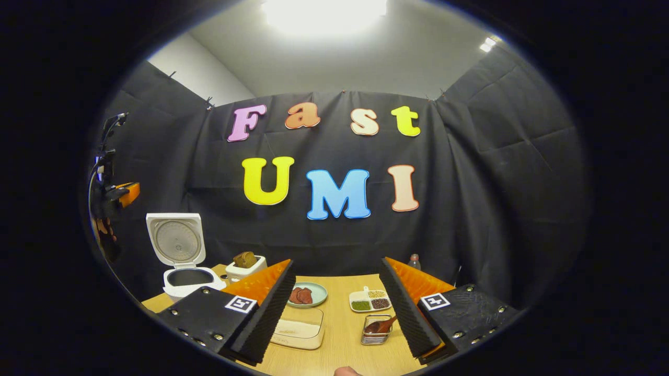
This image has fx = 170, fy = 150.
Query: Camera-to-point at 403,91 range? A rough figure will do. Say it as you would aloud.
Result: One hundred ninety centimetres
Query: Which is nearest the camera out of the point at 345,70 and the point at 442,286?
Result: The point at 442,286
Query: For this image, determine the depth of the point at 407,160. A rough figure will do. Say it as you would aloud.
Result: Ninety-eight centimetres
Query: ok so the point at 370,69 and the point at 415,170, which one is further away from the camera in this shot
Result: The point at 370,69
